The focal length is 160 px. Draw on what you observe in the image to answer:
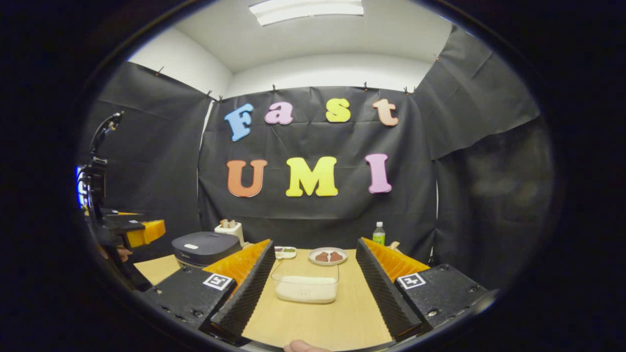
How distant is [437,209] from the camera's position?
0.89 metres

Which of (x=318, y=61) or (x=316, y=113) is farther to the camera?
(x=318, y=61)

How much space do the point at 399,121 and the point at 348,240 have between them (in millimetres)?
1132

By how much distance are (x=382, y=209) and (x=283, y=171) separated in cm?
75.0

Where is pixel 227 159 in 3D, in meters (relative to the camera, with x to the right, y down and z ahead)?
(-0.638, -0.139, 1.067)

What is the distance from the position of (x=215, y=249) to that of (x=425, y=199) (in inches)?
48.81

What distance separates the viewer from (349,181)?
1.08 m

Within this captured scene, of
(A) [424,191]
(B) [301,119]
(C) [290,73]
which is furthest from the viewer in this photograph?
(C) [290,73]

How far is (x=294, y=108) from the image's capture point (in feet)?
3.93

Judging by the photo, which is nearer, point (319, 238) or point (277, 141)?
point (319, 238)

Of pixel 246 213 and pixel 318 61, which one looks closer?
pixel 246 213

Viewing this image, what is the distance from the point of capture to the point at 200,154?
1.04m

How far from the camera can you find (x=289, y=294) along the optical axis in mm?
360

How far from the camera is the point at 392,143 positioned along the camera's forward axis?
1.08m

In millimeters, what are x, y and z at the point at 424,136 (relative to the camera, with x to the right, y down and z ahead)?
(913, -375, 1042)

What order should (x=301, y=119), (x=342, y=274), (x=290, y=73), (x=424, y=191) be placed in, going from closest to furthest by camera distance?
1. (x=342, y=274)
2. (x=424, y=191)
3. (x=301, y=119)
4. (x=290, y=73)

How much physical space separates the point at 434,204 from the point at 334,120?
1062 millimetres

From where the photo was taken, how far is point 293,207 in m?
1.06

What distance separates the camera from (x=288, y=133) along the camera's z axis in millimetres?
1151

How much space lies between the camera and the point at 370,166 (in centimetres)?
107.5

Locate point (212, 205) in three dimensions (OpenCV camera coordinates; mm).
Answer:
(-734, 238, 988)

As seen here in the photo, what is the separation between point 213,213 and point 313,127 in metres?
1.04

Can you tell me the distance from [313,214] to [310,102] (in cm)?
100.8
